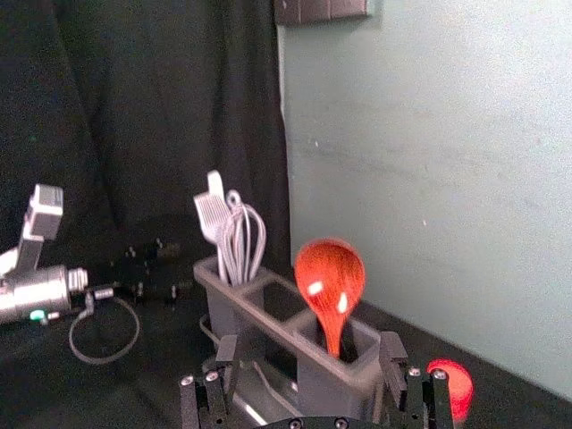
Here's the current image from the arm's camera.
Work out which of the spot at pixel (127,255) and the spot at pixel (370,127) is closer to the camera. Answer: the spot at pixel (127,255)
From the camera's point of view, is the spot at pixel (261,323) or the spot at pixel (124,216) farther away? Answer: the spot at pixel (124,216)
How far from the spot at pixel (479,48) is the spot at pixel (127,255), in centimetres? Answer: 69.1 cm
